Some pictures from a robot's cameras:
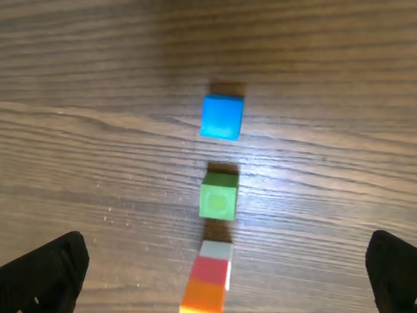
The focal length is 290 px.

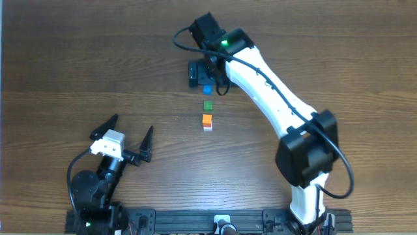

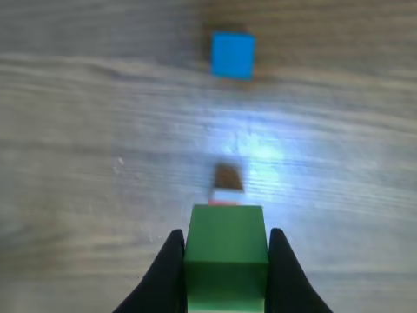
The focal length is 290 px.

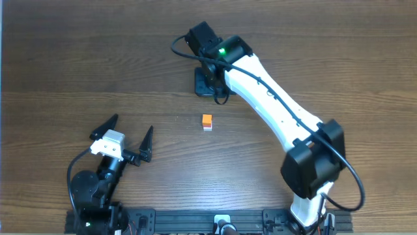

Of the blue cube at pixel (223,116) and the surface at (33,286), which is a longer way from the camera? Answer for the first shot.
the blue cube at pixel (223,116)

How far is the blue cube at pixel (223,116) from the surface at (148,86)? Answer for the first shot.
7 cm

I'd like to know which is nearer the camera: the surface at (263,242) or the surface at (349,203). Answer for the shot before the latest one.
the surface at (263,242)

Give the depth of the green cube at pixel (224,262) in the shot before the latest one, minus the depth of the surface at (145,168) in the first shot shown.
-15 cm

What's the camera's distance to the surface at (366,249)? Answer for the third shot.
24 cm

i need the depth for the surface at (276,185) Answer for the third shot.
24 cm

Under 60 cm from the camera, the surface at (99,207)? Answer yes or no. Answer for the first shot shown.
yes

